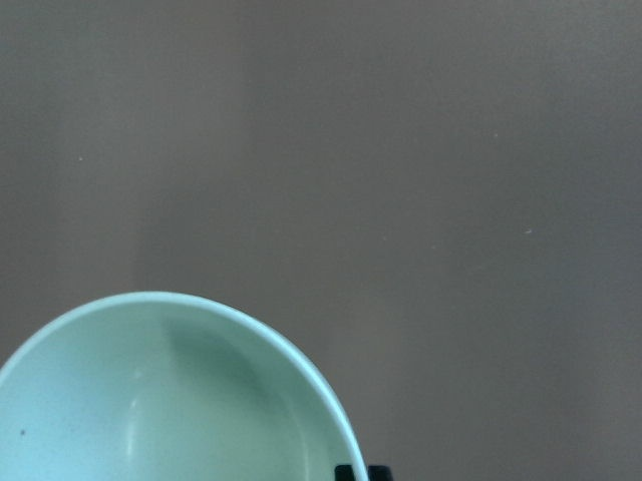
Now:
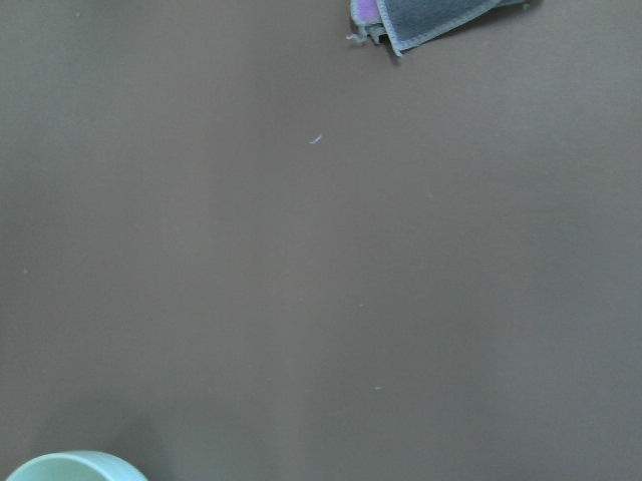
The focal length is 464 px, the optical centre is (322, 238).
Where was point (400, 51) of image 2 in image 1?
out of view
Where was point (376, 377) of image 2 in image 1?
[513, 219]
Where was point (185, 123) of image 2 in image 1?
out of view
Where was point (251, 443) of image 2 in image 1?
[355, 315]
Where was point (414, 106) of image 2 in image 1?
out of view
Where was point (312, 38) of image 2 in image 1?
out of view
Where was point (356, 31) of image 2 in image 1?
out of view
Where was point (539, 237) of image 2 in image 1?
out of view
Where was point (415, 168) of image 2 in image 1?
out of view
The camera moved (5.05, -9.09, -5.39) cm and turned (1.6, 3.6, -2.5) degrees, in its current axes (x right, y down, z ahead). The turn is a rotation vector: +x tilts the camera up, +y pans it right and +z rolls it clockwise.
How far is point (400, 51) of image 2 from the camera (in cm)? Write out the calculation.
Same point in image 1: out of view, so can't triangulate
Estimated depth ~ 32.5 cm
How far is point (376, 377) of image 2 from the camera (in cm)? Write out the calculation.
Same point in image 1: (513, 219)
Lens distortion: small
Without the rotation = (513, 219) rotated by (-1.6, -3.6, 2.5) degrees = (480, 240)
Parallax in y = 240 - 377 = -137 px
Pixels from centre = 240 - 238 = 2 px
Depth = (focal length * move down - pixels from centre * move ahead) / parallax = (464 * (-9.09) - 2 * (-5.39)) / (-137) = (-4217.76 - (-10.78)) / (-137) = -4206.98 / (-137) = 30.7 cm
